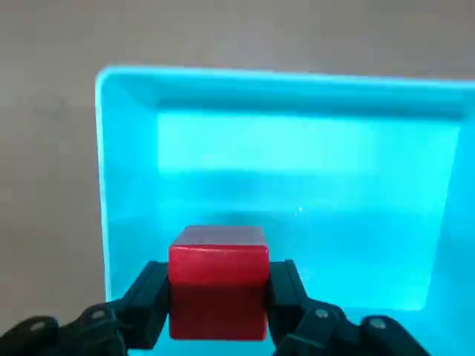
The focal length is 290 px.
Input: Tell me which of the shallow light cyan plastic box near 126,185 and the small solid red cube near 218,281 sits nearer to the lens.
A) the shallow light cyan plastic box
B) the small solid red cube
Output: B
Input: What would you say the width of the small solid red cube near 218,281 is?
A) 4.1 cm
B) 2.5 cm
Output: A
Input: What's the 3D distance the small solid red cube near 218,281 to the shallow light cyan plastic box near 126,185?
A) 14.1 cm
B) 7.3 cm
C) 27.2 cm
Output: A
